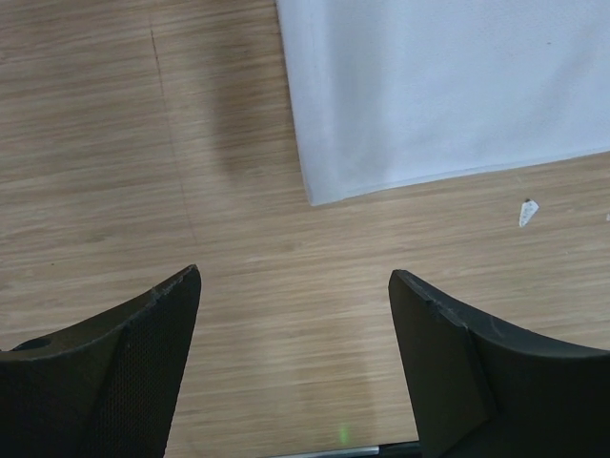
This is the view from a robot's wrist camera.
To center on the tiny white scrap located at x=530, y=207, the arm must translate right.
